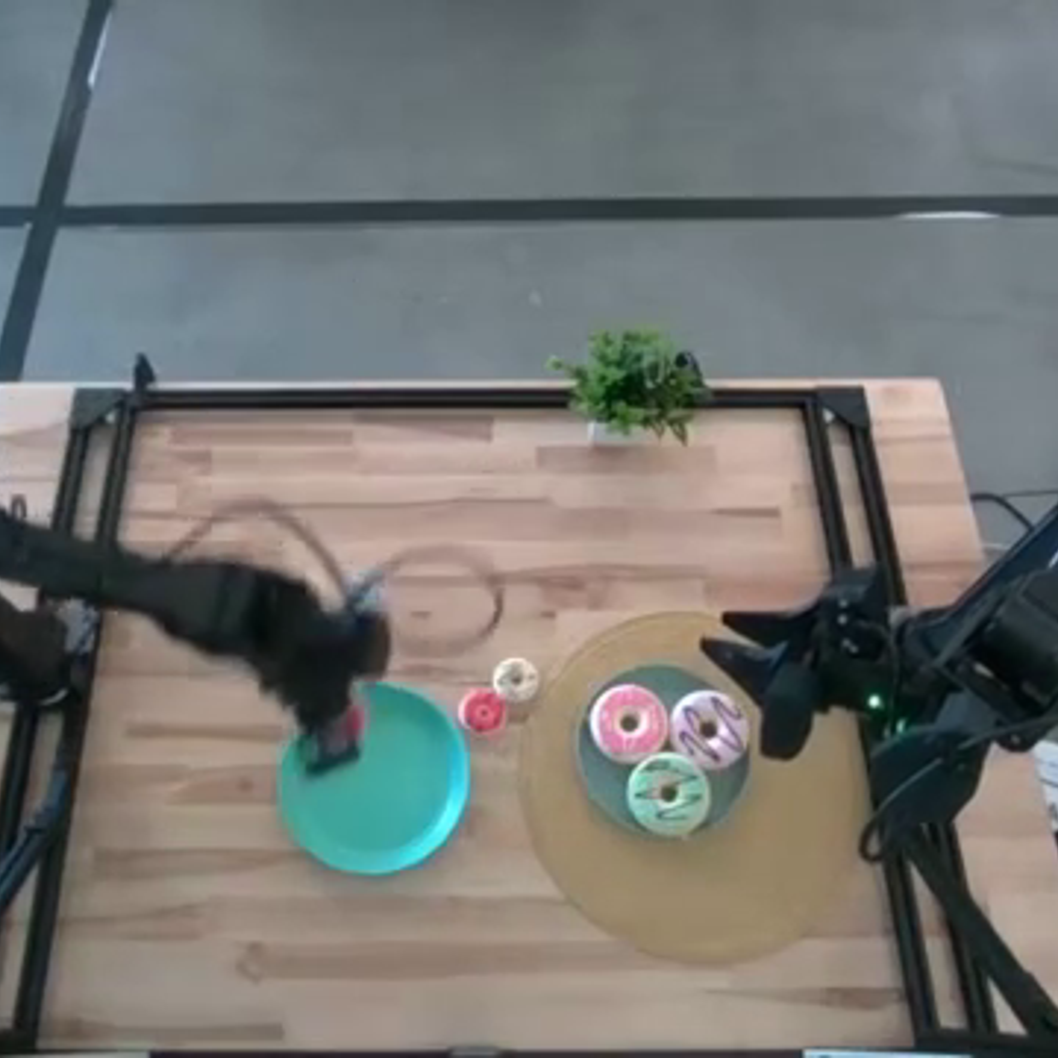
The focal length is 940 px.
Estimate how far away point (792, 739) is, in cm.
65.7
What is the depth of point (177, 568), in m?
0.72
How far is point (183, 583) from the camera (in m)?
0.72
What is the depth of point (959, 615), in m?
0.87
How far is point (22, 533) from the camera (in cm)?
67.7
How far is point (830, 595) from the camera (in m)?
0.67
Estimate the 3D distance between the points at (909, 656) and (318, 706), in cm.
49.5
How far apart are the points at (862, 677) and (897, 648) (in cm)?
3.8
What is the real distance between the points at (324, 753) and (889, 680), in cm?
46.4
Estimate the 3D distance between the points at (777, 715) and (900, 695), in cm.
9.5
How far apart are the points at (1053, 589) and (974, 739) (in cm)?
13.1
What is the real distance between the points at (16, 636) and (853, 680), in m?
0.73
